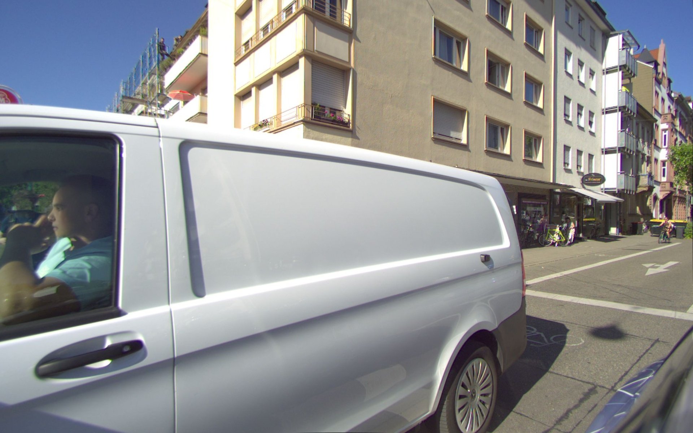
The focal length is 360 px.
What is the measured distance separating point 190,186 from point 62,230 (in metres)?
0.43

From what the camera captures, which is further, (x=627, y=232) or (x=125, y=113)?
(x=627, y=232)

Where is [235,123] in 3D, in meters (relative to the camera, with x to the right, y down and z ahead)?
(-0.40, -0.32, 1.34)

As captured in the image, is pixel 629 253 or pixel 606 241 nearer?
pixel 629 253

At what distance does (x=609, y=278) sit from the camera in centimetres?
878

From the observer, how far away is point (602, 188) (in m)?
25.1

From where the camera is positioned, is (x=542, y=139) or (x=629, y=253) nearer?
(x=629, y=253)

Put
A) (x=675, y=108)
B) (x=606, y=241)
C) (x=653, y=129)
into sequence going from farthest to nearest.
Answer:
(x=675, y=108) > (x=653, y=129) > (x=606, y=241)

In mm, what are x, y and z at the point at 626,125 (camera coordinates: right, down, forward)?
(21510, -6373, 27122)

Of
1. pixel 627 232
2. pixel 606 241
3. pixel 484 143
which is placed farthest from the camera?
pixel 627 232

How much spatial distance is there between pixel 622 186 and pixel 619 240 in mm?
5129

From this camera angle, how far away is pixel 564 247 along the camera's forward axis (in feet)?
55.2

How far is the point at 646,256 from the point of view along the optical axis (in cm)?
1375

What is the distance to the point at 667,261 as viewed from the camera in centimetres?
1220

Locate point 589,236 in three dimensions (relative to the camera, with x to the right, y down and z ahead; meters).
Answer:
(15.61, 1.47, 22.55)

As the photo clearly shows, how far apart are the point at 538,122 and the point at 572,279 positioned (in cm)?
1221

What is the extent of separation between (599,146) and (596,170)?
5.76ft

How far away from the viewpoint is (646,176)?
31201mm

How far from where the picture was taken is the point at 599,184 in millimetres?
24745

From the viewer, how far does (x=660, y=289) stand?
7430mm

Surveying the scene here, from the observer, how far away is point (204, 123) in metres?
1.25

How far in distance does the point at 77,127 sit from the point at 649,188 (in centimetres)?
4292

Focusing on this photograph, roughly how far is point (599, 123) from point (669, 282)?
68.2 feet
